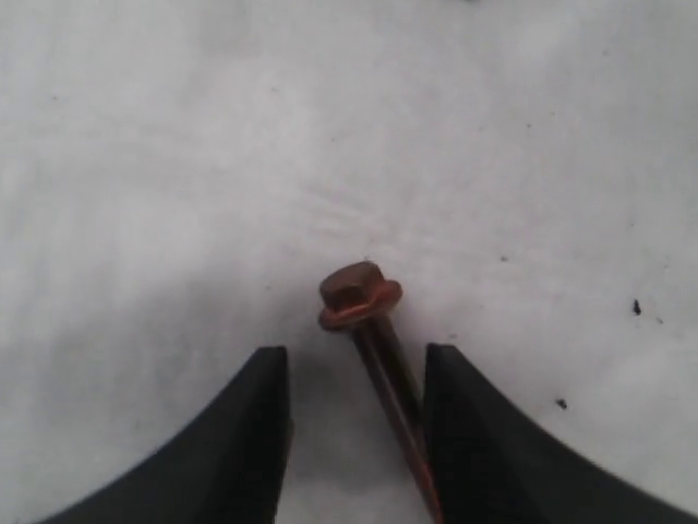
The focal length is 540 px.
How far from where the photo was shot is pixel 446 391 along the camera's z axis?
0.097 meters

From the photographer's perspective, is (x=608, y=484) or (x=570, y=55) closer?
(x=608, y=484)

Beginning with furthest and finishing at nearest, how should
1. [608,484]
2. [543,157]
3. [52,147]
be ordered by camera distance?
[543,157] → [52,147] → [608,484]

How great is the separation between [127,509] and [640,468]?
0.158 m

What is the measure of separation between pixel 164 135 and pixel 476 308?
0.095 m

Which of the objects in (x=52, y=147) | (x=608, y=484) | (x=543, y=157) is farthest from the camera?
(x=543, y=157)

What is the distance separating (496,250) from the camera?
15.2cm

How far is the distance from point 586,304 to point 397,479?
0.243 ft

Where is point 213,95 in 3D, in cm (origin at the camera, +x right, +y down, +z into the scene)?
(-3.4, -3.6, 13.5)

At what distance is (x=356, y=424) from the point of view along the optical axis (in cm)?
14.5

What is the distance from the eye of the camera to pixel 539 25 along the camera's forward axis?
0.501ft

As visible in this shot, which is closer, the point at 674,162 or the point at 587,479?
the point at 587,479

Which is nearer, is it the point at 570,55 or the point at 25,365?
the point at 25,365

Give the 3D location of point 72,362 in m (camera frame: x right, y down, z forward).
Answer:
(-0.066, 0.030, 0.130)

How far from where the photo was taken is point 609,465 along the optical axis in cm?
16.3

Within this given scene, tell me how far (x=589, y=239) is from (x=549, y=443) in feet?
0.312

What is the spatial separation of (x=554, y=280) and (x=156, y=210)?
4.37 inches

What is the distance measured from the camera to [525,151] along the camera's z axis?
0.153 meters

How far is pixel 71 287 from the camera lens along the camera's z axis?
0.129 meters

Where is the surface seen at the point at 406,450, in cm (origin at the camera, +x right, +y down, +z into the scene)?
(1.5, 5.5, 14.2)

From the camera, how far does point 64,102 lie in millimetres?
128

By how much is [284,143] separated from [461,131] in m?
0.049

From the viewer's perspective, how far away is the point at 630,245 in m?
0.161
